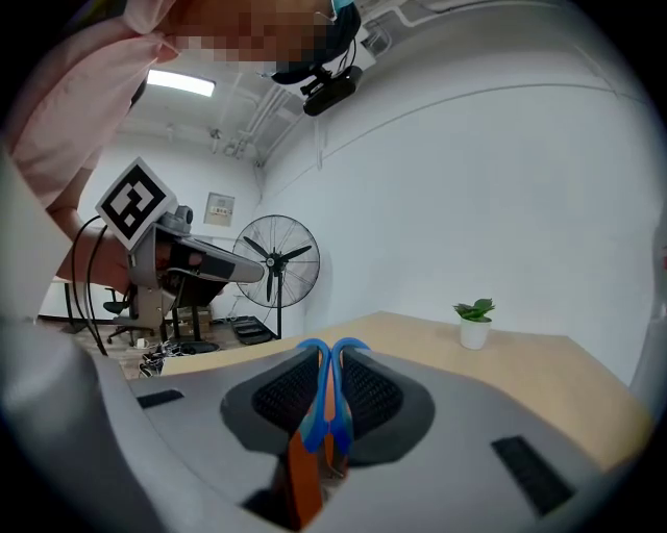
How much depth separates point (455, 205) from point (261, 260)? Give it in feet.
1.9 ft
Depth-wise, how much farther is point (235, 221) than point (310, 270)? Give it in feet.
3.5 ft
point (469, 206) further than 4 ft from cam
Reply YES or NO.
NO
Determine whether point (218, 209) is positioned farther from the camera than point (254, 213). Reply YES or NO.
NO
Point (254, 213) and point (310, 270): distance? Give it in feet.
6.6 ft
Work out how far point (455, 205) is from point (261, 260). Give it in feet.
4.4 ft
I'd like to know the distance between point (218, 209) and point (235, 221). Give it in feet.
1.1 ft
